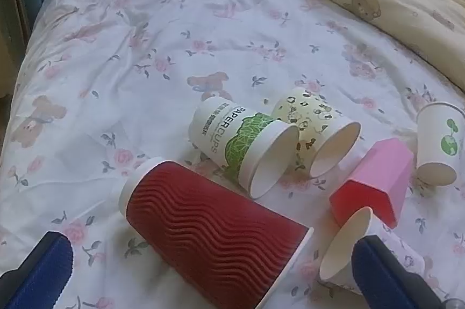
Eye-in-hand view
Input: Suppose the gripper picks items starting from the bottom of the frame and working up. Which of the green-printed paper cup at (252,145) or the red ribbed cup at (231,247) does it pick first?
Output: The red ribbed cup
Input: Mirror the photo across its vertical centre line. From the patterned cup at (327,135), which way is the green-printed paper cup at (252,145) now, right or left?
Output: Right
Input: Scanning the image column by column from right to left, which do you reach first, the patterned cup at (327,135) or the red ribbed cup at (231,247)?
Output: The patterned cup
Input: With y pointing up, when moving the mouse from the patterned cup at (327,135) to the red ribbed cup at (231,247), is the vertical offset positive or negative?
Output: Negative
